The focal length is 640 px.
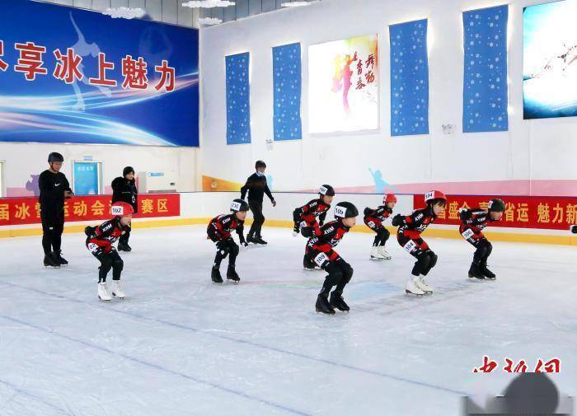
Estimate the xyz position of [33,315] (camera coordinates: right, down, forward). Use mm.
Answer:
(-2400, 1016, 6062)

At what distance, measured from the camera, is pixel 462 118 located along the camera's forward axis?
15.2m

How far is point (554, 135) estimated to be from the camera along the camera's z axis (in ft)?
45.2

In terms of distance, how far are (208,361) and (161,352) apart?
0.45m

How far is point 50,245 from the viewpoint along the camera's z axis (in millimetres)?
9477

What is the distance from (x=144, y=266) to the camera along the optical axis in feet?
31.6

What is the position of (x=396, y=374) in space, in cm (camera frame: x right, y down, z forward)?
(70, 107, 415)

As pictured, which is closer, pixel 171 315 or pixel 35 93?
pixel 171 315

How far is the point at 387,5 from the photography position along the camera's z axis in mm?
16641

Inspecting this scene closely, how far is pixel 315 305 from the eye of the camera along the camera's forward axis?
21.1 feet

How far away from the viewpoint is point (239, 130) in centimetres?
2052

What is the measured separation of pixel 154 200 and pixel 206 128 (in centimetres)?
580

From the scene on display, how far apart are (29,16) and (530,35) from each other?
13.0 meters

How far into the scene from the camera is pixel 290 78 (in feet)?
62.1

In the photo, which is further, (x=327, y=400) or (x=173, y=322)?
(x=173, y=322)

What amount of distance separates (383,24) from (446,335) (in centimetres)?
1293

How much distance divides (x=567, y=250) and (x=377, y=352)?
7885 millimetres

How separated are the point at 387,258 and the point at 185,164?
12674 millimetres

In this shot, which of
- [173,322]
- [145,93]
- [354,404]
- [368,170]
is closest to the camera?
[354,404]

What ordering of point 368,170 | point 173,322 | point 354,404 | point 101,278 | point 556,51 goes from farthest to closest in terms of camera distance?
point 368,170
point 556,51
point 101,278
point 173,322
point 354,404

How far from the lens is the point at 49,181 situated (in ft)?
30.9

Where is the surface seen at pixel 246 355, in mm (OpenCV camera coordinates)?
(-305, 1060, 4629)

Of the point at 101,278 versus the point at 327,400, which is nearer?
the point at 327,400
